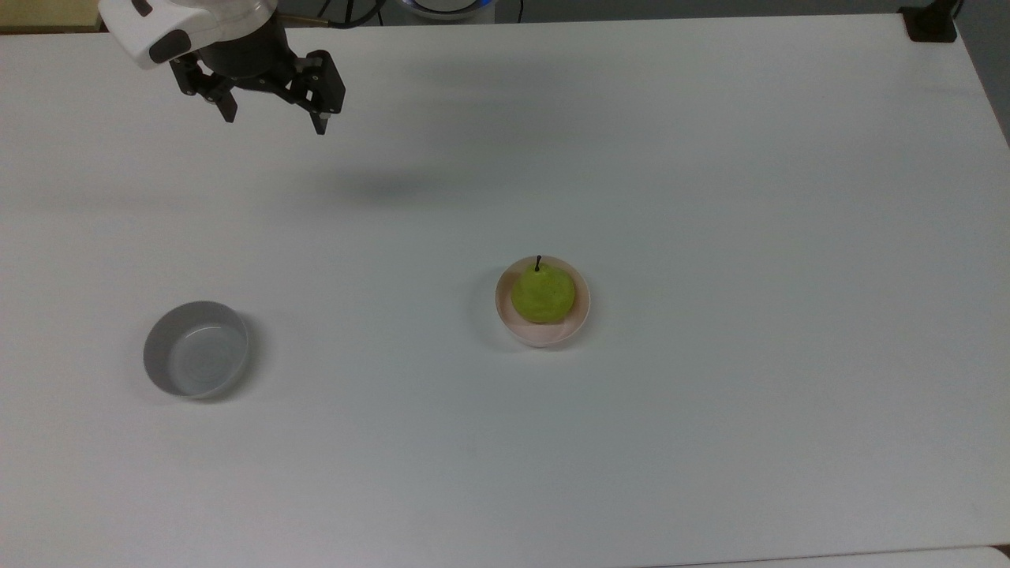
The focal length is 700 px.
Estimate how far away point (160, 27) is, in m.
0.514
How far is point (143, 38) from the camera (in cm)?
51.5
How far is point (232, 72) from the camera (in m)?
0.594
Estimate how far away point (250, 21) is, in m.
0.544
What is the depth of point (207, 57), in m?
0.586
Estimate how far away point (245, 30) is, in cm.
54.7
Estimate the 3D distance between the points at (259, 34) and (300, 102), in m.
0.101
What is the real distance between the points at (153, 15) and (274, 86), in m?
0.134
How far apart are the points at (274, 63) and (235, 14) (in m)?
0.078
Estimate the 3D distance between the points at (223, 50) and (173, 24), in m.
0.056
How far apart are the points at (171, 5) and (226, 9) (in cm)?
3.8
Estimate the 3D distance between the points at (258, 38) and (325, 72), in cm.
7.5
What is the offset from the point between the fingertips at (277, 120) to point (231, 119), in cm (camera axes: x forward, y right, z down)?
-0.7, -4.4, 0.1
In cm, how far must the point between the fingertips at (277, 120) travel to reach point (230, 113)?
4.6
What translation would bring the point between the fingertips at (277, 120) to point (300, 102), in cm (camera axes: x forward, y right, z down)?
-5.7, 4.0, -0.4
